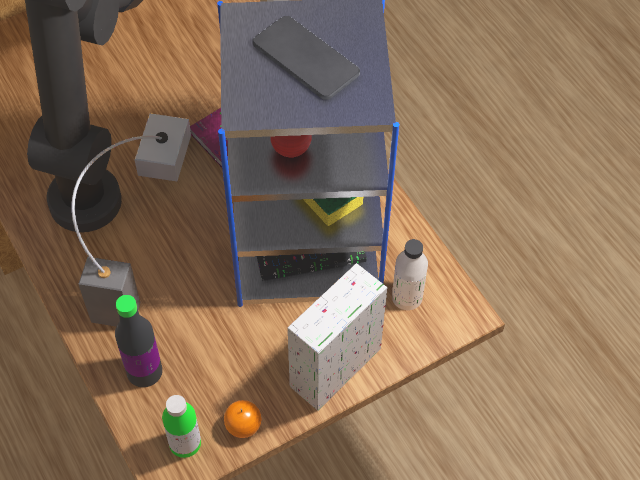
Question: Camera distance of the phone near (306, 57)?
Answer: 5.5 ft

Question: distance camera the box near (336, 336)
Answer: 5.8 ft

Question: What's the depth of the bottle near (410, 276) in this frame?
Answer: 6.3 ft

Question: Which lies at the greater depth: the spot at (311, 324) or the spot at (208, 39)?
Answer: the spot at (208, 39)

Question: What's the camera depth reading for the spot at (326, 287)?
Answer: 6.6 ft

Question: Estimate how far from the lens the spot at (283, 274) is.
Answer: 6.6 ft

Question: In this picture, how far from the camera is the spot at (161, 164)?
Answer: 7.0 ft

